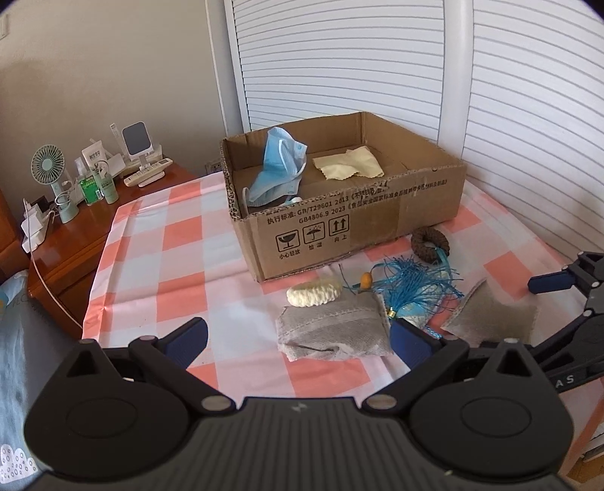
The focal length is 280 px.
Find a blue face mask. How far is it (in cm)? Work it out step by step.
Position in the image: (279, 176)
Edges: (265, 204), (292, 137)
Span in pixels = sqrt((292 - 265)^2 + (204 - 137)^2) = 72 px
Physical span: about 8.7 cm
Distance from the camera = focal length * physical span / span in pixels = 280 * 8.7 / 72 = 33.8 cm
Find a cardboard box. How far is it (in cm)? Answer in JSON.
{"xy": [349, 215], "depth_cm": 25.1}
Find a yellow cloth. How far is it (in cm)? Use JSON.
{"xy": [359, 161], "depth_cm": 39.8}
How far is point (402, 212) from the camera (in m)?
0.27
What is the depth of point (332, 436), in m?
0.05
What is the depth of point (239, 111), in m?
0.95
